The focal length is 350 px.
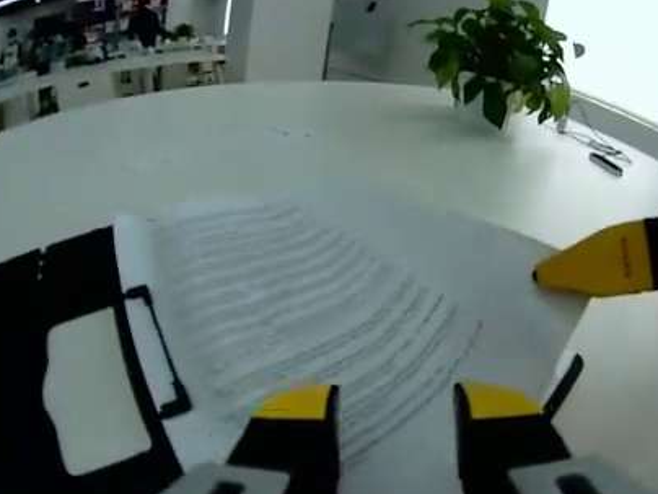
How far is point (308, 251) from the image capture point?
0.252 meters

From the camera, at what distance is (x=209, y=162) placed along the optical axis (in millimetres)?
403

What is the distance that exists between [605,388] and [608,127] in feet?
7.202

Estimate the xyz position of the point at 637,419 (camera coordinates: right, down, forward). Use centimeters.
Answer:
(18.5, 11.7, 12.9)

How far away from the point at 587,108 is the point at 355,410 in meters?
2.340

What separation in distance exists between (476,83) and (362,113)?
0.836 feet

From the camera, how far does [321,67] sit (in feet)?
9.056

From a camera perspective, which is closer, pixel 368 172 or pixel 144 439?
pixel 144 439

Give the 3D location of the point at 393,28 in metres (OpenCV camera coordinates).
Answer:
(0.509, -2.010, 2.660)

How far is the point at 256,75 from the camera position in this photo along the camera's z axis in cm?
248.5

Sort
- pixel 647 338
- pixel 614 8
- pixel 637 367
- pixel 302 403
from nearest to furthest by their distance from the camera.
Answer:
pixel 302 403 → pixel 637 367 → pixel 647 338 → pixel 614 8

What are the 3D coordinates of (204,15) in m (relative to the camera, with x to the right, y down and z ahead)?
(-2.636, -4.270, 5.169)

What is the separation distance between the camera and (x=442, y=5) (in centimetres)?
221.2

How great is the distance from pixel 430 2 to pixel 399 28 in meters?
0.400

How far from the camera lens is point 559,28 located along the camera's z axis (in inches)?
61.97

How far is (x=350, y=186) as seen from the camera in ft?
1.201

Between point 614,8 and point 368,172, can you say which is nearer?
point 368,172

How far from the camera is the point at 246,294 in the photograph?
0.209 meters

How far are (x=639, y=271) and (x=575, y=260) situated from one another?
0.026 m

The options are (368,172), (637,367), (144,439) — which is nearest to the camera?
(144,439)

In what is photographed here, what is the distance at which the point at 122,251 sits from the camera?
230 millimetres

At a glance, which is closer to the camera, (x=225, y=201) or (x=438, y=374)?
(x=438, y=374)

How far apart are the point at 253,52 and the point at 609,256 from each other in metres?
2.823
